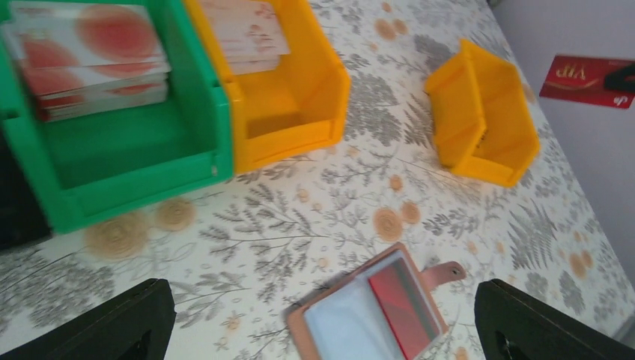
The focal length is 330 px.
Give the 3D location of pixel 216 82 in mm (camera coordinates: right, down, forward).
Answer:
(-73, -69, 232)

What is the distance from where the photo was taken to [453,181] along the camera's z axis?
1.457ft

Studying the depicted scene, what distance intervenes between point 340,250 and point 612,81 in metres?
0.352

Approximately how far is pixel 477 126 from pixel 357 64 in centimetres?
17.1

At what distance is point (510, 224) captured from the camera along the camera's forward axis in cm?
47.1

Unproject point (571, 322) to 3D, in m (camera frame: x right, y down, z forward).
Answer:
(0.050, 0.028, 0.064)

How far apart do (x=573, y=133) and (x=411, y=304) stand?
0.610 metres

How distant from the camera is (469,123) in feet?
1.308

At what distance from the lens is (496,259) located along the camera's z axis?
0.431 m

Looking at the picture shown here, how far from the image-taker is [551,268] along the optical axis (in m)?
0.483

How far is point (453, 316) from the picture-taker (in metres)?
0.363

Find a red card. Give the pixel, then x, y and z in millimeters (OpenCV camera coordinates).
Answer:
(404,304), at (86, 125, 324)

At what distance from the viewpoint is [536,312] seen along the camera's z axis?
68 millimetres

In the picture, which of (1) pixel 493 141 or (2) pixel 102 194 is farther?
(1) pixel 493 141

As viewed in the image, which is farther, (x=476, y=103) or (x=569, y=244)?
(x=569, y=244)

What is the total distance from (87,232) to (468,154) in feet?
1.288

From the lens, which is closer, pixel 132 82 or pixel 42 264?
pixel 42 264

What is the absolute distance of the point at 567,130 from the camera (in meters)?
0.686
